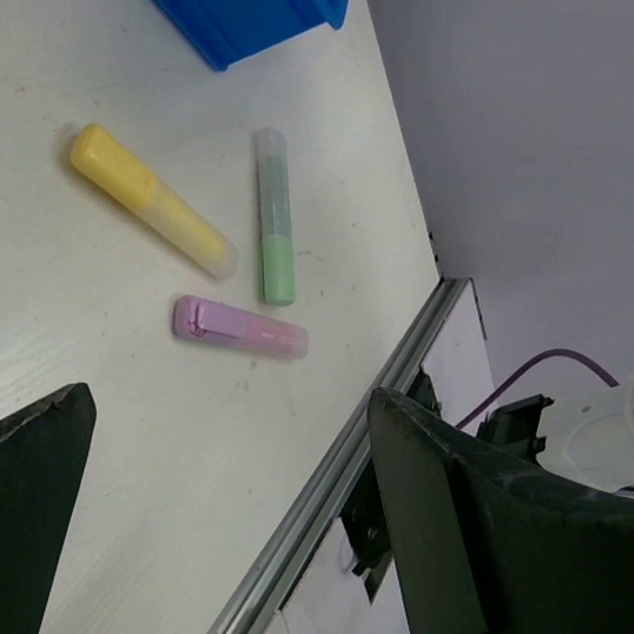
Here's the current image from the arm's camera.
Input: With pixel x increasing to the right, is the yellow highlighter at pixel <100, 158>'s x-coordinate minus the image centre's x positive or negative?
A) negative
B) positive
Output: A) negative
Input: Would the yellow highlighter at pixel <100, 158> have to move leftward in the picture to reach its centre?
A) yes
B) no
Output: B) no
